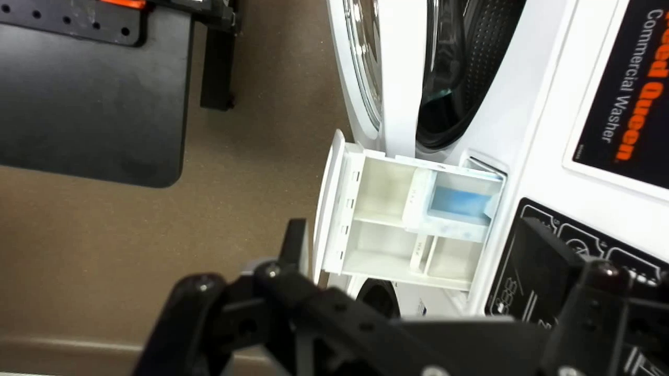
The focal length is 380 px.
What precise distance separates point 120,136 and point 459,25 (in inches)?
16.77

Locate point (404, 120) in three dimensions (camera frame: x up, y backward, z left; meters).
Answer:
(0.072, -0.402, -0.070)

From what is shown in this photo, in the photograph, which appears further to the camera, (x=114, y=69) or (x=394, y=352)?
(x=114, y=69)

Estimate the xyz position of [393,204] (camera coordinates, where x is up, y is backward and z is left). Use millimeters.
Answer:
(-15, -363, -53)

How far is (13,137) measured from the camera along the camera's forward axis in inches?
15.19

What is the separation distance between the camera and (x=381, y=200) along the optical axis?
363 mm

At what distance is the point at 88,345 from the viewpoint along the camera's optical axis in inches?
48.47

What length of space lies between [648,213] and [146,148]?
16.59 inches

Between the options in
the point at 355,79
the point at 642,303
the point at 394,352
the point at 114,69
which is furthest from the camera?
the point at 355,79

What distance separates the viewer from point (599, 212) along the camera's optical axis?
0.24 m

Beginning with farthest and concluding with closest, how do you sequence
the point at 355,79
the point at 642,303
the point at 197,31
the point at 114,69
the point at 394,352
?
the point at 197,31 > the point at 355,79 > the point at 114,69 > the point at 642,303 > the point at 394,352

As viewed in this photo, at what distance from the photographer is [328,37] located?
1.05m

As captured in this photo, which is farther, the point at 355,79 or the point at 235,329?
the point at 355,79

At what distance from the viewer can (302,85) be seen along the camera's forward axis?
107.8 cm

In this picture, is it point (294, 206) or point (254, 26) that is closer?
point (254, 26)

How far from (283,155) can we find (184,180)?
0.29 metres

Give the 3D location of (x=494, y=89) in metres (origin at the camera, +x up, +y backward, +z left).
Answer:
(0.097, -0.374, -0.153)

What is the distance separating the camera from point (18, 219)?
1.09m

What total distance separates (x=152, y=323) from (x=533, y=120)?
128.5 cm

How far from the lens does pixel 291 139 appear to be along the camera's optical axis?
3.650ft

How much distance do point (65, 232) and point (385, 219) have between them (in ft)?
3.70

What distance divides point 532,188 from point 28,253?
1.35 meters

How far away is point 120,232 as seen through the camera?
112.6cm
